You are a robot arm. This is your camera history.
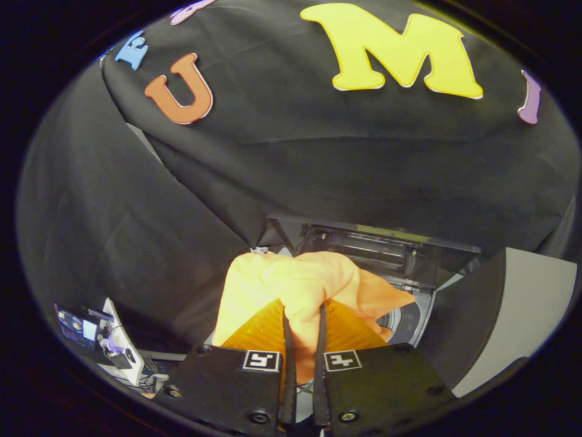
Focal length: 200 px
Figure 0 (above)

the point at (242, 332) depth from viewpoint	8.5cm.
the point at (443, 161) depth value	44.2cm.
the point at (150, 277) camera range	82.2cm.
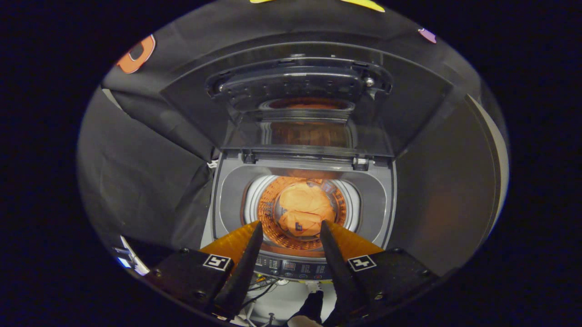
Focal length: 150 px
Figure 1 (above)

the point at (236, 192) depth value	28.7cm.
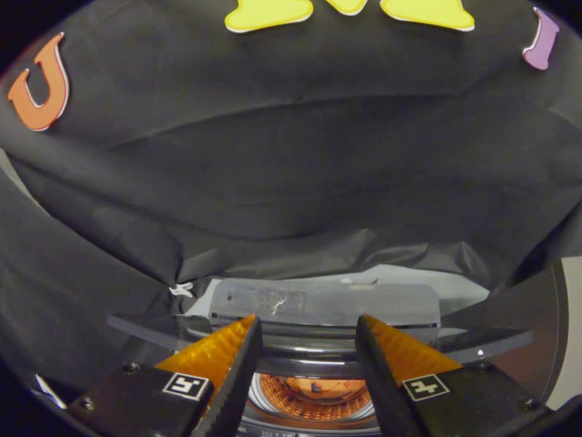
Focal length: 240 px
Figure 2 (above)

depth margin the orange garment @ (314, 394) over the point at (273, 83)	21.2cm.
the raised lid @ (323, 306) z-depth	31.8cm.
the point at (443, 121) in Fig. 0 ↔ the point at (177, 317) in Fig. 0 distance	180.4cm.
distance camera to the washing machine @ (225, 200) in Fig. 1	26.1cm.
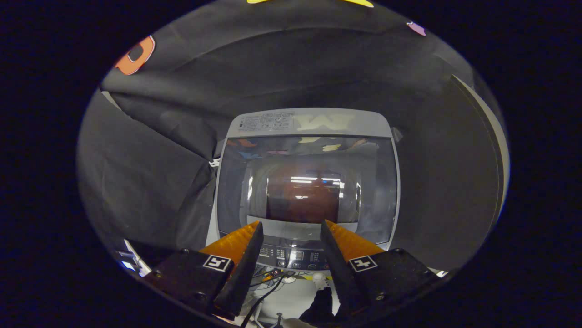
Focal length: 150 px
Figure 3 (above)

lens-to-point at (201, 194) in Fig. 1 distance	100.8cm.
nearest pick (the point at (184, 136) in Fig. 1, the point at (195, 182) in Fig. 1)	The point at (184, 136) in Fig. 1.
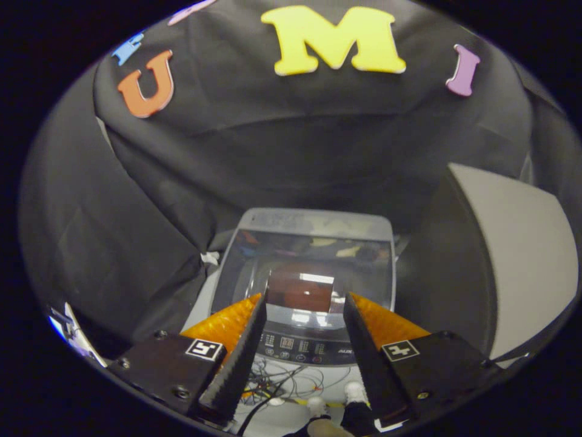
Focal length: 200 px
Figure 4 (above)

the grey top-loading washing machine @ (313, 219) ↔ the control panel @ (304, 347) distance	30.5cm.
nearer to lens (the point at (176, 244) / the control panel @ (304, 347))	The control panel @ (304, 347).
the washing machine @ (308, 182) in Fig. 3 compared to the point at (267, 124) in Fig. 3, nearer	The washing machine @ (308, 182) in Fig. 3.
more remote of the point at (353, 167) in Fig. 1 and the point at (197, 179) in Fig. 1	The point at (197, 179) in Fig. 1.
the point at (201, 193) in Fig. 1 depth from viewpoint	100.2cm.
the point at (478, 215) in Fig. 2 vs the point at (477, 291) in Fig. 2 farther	The point at (477, 291) in Fig. 2.
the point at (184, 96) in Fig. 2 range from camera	34.4cm.
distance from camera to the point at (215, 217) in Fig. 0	97.1cm.
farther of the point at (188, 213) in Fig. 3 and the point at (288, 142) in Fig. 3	The point at (188, 213) in Fig. 3.
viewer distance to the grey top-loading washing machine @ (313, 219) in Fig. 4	43.5cm.
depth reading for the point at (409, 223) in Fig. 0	83.7cm.
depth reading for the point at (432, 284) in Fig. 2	95.7cm.
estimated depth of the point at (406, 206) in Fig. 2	70.2cm.
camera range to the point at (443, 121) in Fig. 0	31.9cm.
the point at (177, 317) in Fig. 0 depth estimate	105.0cm.
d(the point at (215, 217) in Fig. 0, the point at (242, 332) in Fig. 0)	96.3cm.
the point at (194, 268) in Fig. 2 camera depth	103.2cm.
